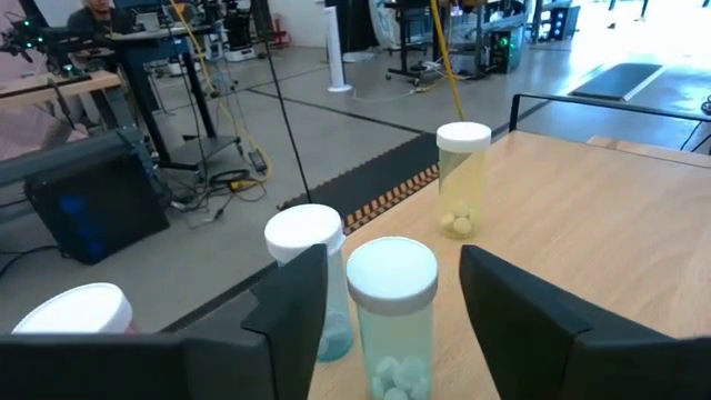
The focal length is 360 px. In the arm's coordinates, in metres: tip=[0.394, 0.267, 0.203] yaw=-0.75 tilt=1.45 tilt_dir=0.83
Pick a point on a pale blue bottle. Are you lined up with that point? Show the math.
Pale blue bottle: at (391, 317)
Spot straight below the gripper: (391, 266)
Error right in the picture ≈ -0.001 m
Error up in the picture ≈ -0.018 m
Picture right, in the arm's axes = (cos(yaw), sin(yaw)) = (cos(-0.75), sin(-0.75)) = (0.732, -0.682)
Picture up, in the arm's axes = (-sin(yaw), cos(yaw)) = (0.682, 0.732)
Move = error right × picture right + error up × picture up = -0.001 × (0.732, -0.682) + (-0.018) × (0.682, 0.732) = (-0.013, -0.012) m
New position = tip + move = (0.394, 0.267) + (-0.013, -0.012) = (0.381, 0.255) m
Length of the move = √((-0.013)² + (-0.012)²) = 0.018 m
Lined up (within 0.02 m)? 0.018 < 0.02, so yes
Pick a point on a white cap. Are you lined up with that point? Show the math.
White cap: at (71, 313)
Spot straight below the gripper: (391, 266)
Error right in the picture ≈ -0.088 m
Error up in the picture ≈ -0.017 m
Picture right, in the arm's axes = (cos(yaw), sin(yaw)) = (cos(-0.75), sin(-0.75)) = (0.732, -0.682)
Picture up, in the arm's axes = (-sin(yaw), cos(yaw)) = (0.682, 0.732)
Move = error right × picture right + error up × picture up = -0.088 × (0.732, -0.682) + (-0.017) × (0.682, 0.732) = (-0.076, 0.048) m
New position = tip + move = (0.394, 0.267) + (-0.076, 0.048) = (0.318, 0.315) m
Length of the move = √((-0.076)² + 0.048²) = 0.090 m
Lined up (within 0.02 m)? 0.090 ≥ 0.02, so no
